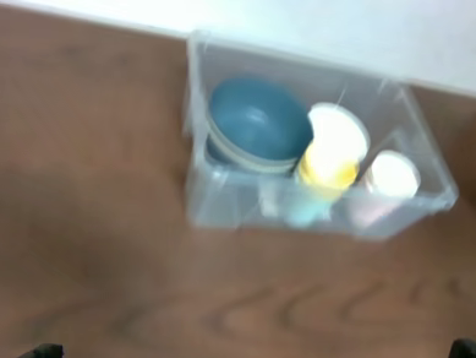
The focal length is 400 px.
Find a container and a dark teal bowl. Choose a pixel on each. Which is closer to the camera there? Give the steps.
Container: pixel (235, 196), depth ~ 49.2 cm
Dark teal bowl: pixel (260, 121), depth ~ 64.6 cm
Depths: 49.2 < 64.6
Closer to the camera: container
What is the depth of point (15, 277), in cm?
43.8
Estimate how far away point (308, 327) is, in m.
0.526
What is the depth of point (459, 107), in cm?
100.3
